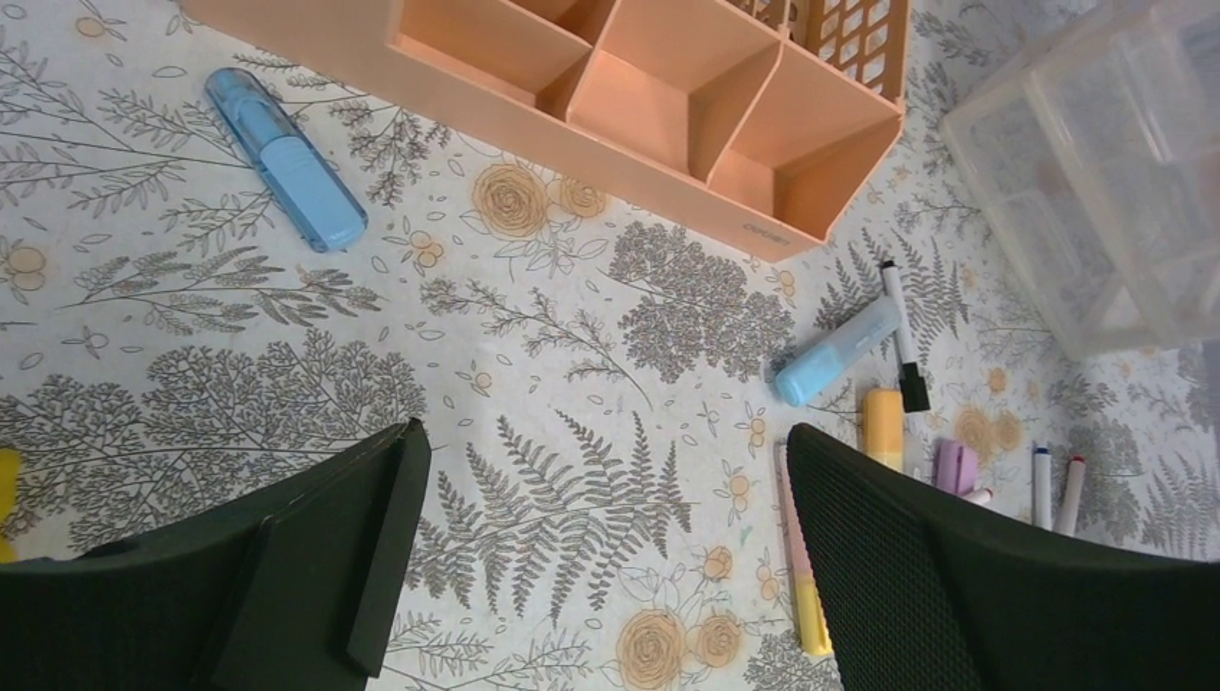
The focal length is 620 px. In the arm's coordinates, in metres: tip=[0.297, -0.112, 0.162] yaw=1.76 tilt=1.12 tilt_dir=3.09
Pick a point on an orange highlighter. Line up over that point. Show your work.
Orange highlighter: pixel (802, 601)
Going straight down, the gripper lands at: (457, 448)
Error right in the picture ≈ 0.195 m
Error up in the picture ≈ -0.081 m
Picture right, in the arm's axes = (cos(yaw), sin(yaw)) = (cos(1.76), sin(1.76)) = (-0.188, 0.982)
Picture up, in the arm's axes = (-sin(yaw), cos(yaw)) = (-0.982, -0.188)
Move = error right × picture right + error up × picture up = 0.195 × (-0.188, 0.982) + (-0.081) × (-0.982, -0.188) = (0.043, 0.207) m
Goal = tip + move = (0.297, -0.112) + (0.043, 0.207) = (0.340, 0.095) m
Length of the move = √(0.043² + 0.207²) = 0.211 m
Lined up already (within 0.02 m)? 0.211 ≥ 0.02, so no
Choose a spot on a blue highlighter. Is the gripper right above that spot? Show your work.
Blue highlighter: pixel (311, 193)
Going straight down, the gripper lands at: (457, 448)
Error right in the picture ≈ -0.071 m
Error up in the picture ≈ 0.104 m
Picture right, in the arm's axes = (cos(yaw), sin(yaw)) = (cos(1.76), sin(1.76)) = (-0.188, 0.982)
Picture up, in the arm's axes = (-sin(yaw), cos(yaw)) = (-0.982, -0.188)
Move = error right × picture right + error up × picture up = -0.071 × (-0.188, 0.982) + 0.104 × (-0.982, -0.188) = (-0.089, -0.089) m
Goal = tip + move = (0.297, -0.112) + (-0.089, -0.089) = (0.208, -0.201) m
Length of the move = √((-0.089)² + (-0.089)²) = 0.126 m
Lined up (within 0.02 m)? 0.126 ≥ 0.02, so no
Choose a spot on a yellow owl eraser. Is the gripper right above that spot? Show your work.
Yellow owl eraser: pixel (882, 402)
Going straight down, the gripper lands at: (457, 448)
Error right in the picture ≈ 0.259 m
Error up in the picture ≈ 0.034 m
Picture right, in the arm's axes = (cos(yaw), sin(yaw)) = (cos(1.76), sin(1.76)) = (-0.188, 0.982)
Picture up, in the arm's axes = (-sin(yaw), cos(yaw)) = (-0.982, -0.188)
Move = error right × picture right + error up × picture up = 0.259 × (-0.188, 0.982) + 0.034 × (-0.982, -0.188) = (-0.082, 0.248) m
Goal = tip + move = (0.297, -0.112) + (-0.082, 0.248) = (0.215, 0.136) m
Length of the move = √((-0.082)² + 0.248²) = 0.261 m
Lined up (within 0.02 m)? 0.261 ≥ 0.02, so no
